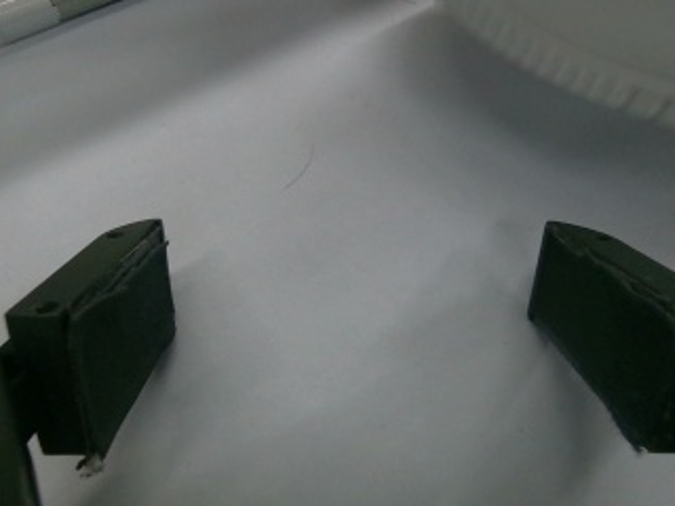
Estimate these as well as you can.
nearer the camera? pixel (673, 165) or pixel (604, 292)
pixel (604, 292)
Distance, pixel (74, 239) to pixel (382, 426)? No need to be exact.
approx. 3 in
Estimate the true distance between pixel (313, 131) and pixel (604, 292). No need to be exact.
approx. 3 in
